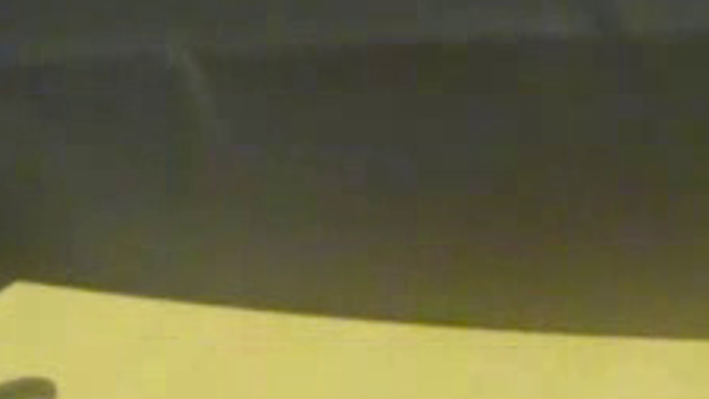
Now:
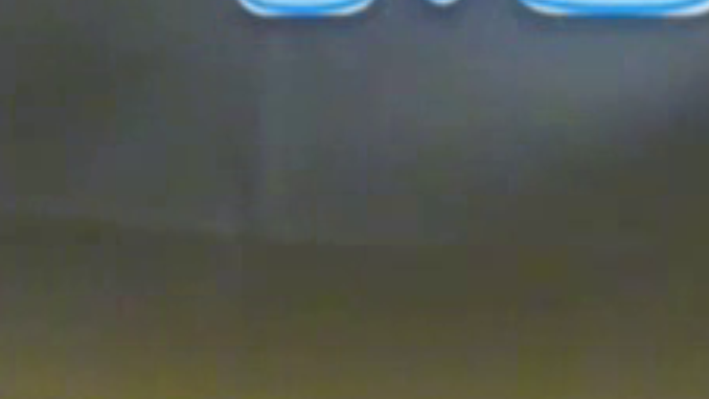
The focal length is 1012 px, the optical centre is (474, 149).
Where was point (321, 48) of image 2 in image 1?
out of view
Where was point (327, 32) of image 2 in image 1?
out of view
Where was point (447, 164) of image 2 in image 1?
out of view
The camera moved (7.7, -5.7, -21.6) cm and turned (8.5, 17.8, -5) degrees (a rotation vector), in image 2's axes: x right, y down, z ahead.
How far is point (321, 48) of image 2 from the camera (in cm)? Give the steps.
In image 1: out of view, so can't triangulate
Depth ≈ 68.9 cm
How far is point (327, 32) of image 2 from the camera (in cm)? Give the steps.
In image 1: out of view, so can't triangulate
Depth ≈ 68.7 cm
